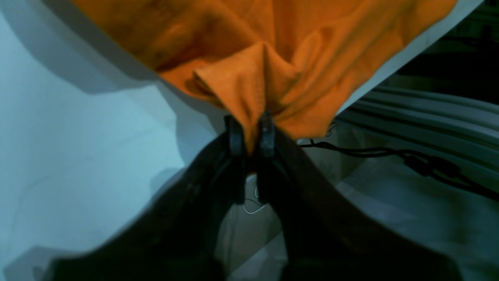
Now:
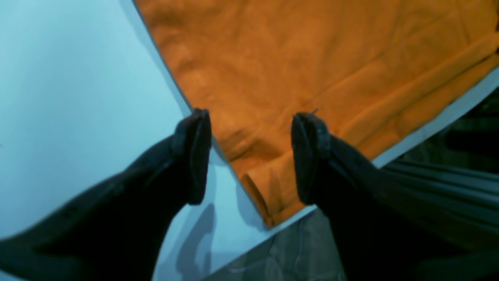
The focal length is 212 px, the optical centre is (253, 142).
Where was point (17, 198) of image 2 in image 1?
out of view
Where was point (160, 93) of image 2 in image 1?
out of view
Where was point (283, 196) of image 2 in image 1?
hidden
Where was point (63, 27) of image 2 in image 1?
out of view
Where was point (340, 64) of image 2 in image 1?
out of view
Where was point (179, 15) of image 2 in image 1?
out of view
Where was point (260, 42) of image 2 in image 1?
out of view
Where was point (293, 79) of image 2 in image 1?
out of view
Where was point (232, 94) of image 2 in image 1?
out of view
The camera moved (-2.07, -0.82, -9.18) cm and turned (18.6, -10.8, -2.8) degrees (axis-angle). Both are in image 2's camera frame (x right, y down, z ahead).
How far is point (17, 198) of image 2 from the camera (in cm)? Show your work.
In image 1: out of view, so can't triangulate
Estimated depth: about 15.7 cm
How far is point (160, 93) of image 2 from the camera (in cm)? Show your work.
In image 1: out of view, so can't triangulate
Estimated depth: about 17.6 cm
